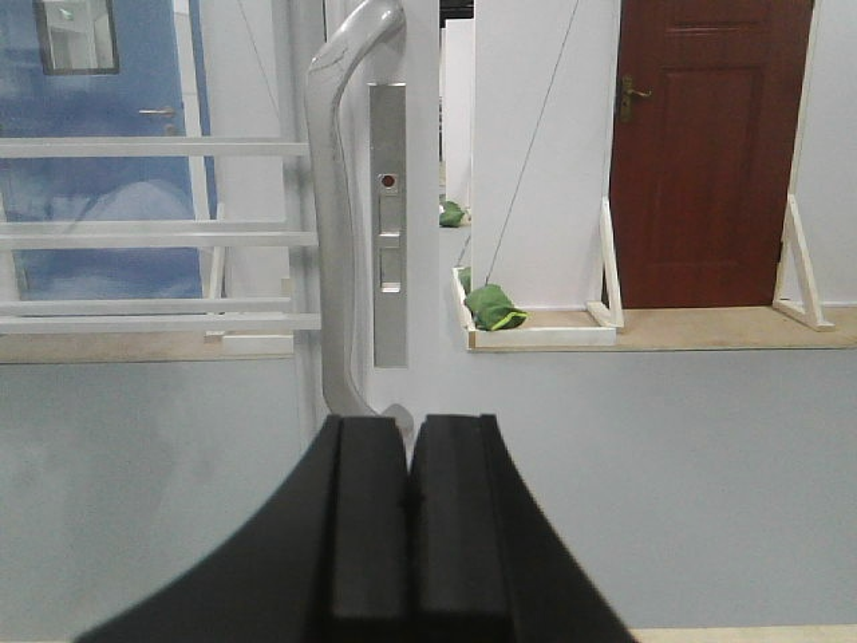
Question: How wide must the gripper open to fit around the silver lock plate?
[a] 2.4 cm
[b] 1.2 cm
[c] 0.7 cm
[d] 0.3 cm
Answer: [a] 2.4 cm

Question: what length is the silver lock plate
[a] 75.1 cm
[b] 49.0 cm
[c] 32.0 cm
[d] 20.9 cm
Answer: [d] 20.9 cm

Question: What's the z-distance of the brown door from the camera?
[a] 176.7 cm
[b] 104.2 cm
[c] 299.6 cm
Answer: [c] 299.6 cm

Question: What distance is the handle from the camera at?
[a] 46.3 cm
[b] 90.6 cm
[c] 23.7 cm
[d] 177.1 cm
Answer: [a] 46.3 cm

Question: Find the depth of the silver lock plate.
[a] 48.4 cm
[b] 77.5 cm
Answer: [a] 48.4 cm

